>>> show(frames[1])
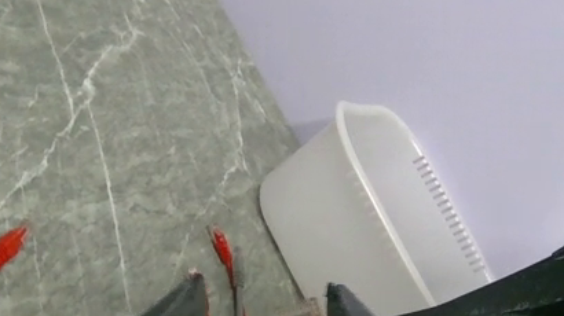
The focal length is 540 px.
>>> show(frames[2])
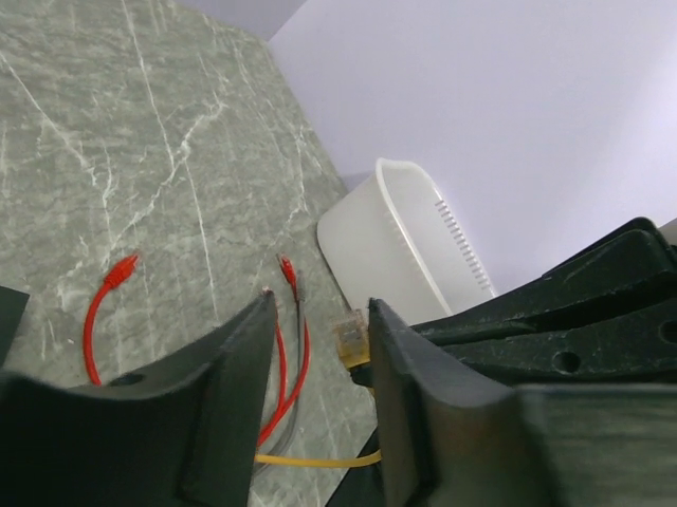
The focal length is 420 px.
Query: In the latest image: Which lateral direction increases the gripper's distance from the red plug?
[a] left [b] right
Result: [b] right
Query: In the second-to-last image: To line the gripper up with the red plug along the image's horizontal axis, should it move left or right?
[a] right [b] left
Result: [b] left
